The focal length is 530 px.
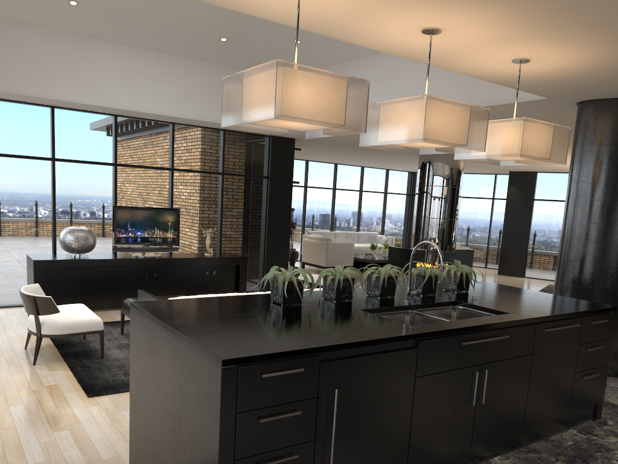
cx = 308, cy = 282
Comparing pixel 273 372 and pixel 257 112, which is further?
pixel 257 112

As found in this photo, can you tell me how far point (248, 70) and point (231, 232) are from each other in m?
6.59

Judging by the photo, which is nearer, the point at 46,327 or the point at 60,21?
the point at 46,327

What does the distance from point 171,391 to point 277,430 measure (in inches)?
23.4

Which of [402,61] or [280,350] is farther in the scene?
[402,61]

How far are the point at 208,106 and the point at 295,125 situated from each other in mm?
5504

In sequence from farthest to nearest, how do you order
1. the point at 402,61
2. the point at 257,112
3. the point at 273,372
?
the point at 402,61 > the point at 257,112 > the point at 273,372

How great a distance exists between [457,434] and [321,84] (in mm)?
1995

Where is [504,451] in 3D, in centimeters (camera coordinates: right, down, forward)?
(122, 104, 331)

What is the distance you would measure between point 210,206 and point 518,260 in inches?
349

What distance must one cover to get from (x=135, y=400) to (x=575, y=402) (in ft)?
9.55

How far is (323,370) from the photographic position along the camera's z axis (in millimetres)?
2345

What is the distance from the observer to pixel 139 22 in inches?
258

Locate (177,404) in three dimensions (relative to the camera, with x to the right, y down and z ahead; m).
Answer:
(-0.61, 0.56, 2.46)

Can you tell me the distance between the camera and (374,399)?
2.55 metres

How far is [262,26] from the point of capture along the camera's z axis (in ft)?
22.6

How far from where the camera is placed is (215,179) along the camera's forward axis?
874 cm

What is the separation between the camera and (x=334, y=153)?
11.9 meters

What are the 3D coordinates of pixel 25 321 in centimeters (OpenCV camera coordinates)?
(-352, 47, 661)

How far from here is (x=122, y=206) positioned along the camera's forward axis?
7498 millimetres

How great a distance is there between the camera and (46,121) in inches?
284

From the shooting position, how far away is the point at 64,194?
7494 mm

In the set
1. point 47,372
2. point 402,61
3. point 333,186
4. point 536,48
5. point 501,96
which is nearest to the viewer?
point 536,48
